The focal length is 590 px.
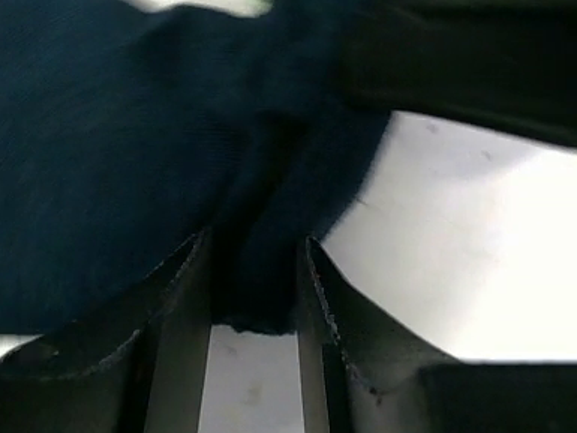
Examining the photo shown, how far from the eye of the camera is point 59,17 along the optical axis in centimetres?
13.4

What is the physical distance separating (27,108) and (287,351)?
0.10 metres

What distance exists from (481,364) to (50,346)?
6.1 cm

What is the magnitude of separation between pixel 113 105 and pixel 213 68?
0.03 metres

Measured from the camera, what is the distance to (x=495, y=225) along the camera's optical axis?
0.19 metres

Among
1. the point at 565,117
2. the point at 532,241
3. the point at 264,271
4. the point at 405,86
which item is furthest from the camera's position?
the point at 532,241

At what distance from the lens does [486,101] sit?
115 mm

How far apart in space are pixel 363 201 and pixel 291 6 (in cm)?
5.9

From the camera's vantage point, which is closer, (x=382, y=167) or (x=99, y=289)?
(x=99, y=289)

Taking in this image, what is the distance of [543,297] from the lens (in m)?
0.20

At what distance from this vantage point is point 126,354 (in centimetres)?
7.4

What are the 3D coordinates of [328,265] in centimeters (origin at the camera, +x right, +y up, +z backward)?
(0.8, -1.0, -12.0)

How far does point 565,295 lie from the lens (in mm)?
202

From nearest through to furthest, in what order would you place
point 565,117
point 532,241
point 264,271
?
point 565,117 → point 264,271 → point 532,241

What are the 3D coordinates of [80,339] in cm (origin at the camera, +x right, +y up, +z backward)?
(-2.9, -1.7, -8.1)

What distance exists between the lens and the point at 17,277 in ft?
0.46

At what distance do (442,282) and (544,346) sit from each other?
0.05 m

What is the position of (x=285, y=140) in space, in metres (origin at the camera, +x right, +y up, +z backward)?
(-0.001, 0.020, -0.149)

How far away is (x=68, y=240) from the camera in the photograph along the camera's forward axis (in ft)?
0.47

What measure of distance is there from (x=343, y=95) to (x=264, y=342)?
0.07m

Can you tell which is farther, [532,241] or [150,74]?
[532,241]

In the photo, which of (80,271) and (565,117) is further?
(80,271)

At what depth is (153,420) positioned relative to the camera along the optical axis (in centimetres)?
8.2
